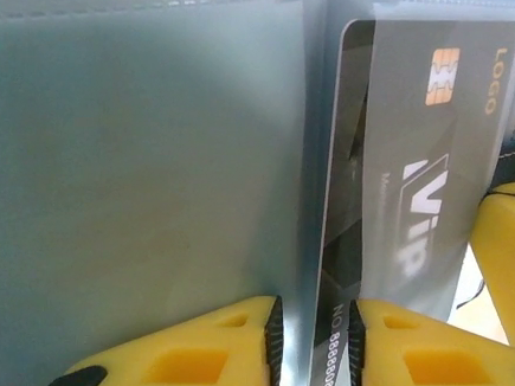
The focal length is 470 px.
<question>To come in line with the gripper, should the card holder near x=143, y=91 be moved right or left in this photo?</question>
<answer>Right</answer>
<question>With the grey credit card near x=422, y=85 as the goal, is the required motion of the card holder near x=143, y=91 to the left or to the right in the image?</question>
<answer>Right</answer>
